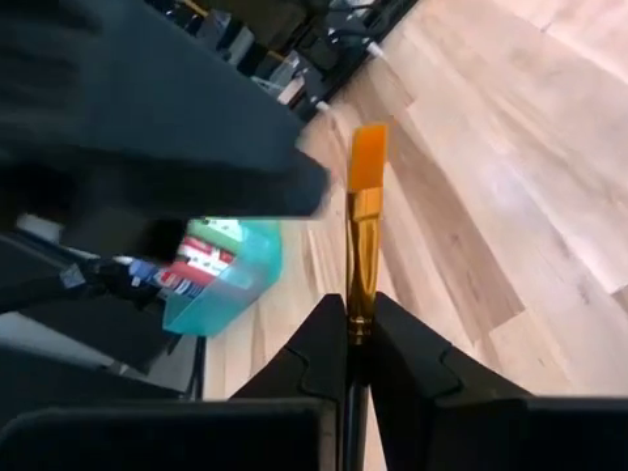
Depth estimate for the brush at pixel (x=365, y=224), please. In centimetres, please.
9.1 cm from the camera.
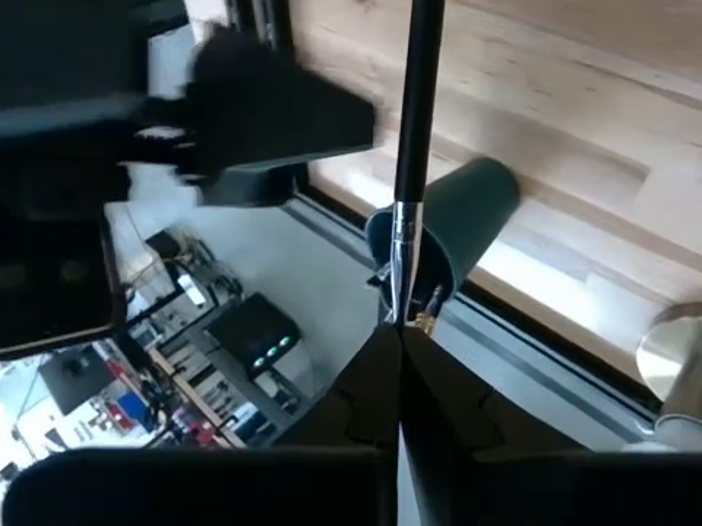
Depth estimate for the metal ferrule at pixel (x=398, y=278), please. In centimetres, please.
10.8 cm from the camera.
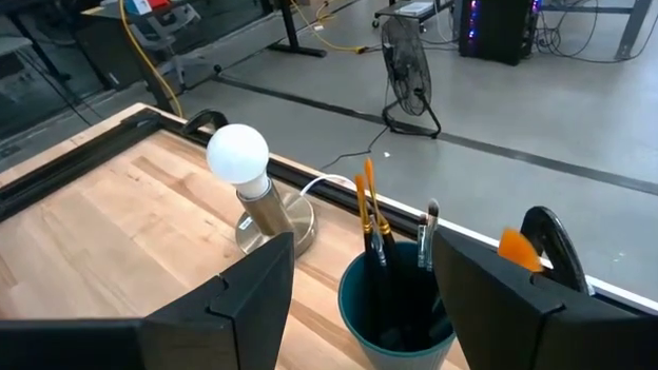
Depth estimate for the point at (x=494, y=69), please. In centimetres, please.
236.3 cm from the camera.
